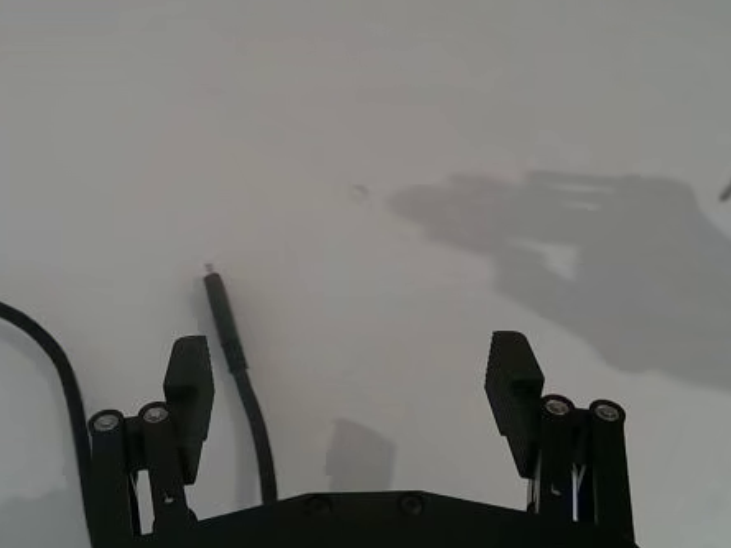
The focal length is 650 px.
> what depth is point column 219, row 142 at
about 29.3 centimetres
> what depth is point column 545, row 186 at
about 29.2 centimetres
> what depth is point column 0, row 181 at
about 26.5 centimetres
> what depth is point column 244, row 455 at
about 20.2 centimetres
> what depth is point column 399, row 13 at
about 37.5 centimetres
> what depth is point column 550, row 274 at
about 26.1 centimetres
